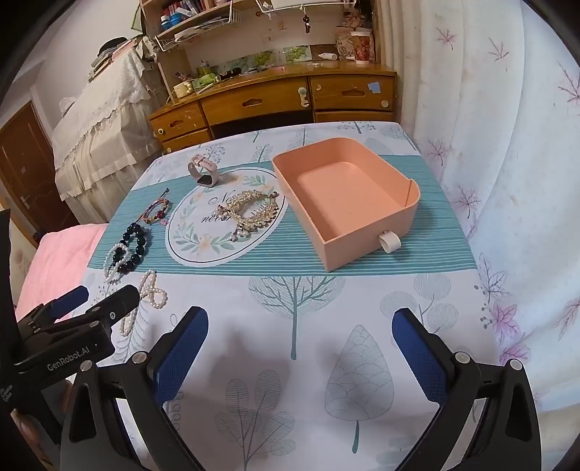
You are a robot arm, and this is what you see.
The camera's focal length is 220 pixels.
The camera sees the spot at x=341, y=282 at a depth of 8.6 inches.
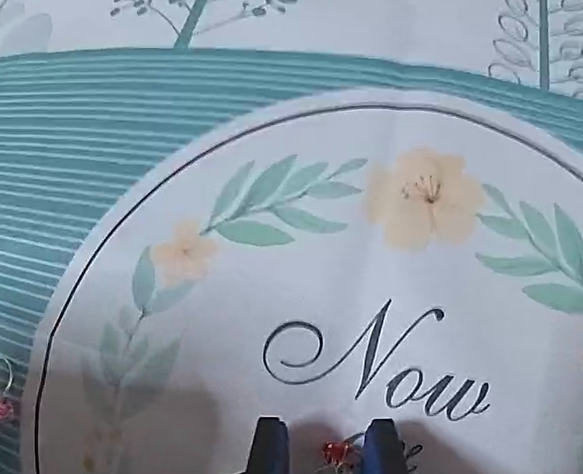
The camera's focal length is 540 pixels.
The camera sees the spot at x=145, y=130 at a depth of 6.9 inches.
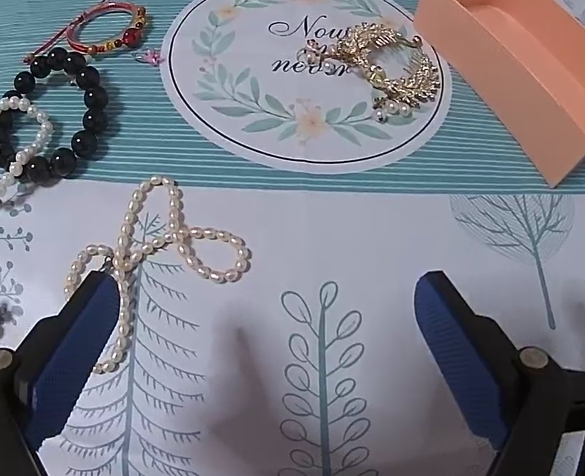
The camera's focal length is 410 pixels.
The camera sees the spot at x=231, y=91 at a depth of 9.2 inches.
